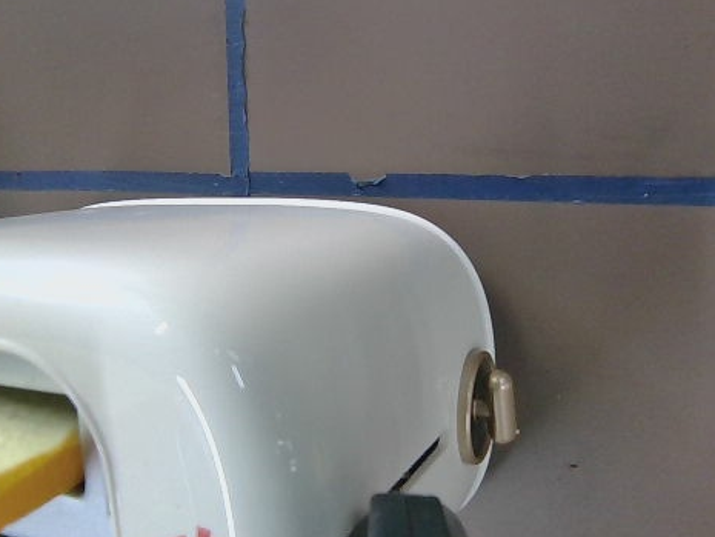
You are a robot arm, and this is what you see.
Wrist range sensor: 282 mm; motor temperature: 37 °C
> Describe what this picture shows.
A glossy white toaster-like appliance with a gold-beige side knob and a yellow-edged, bread-like piece in its opening sits on a brown surface marked with blue tape.
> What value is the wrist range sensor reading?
The wrist range sensor is reading 282 mm.
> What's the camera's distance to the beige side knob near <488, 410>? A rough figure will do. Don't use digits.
Twenty-four centimetres
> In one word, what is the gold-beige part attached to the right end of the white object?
Knob
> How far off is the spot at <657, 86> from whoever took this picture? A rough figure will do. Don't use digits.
Twenty-five centimetres
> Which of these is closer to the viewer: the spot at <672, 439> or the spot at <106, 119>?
The spot at <672, 439>
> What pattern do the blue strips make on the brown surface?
They form straight lines that meet at a right angle, like a T-shaped junction.
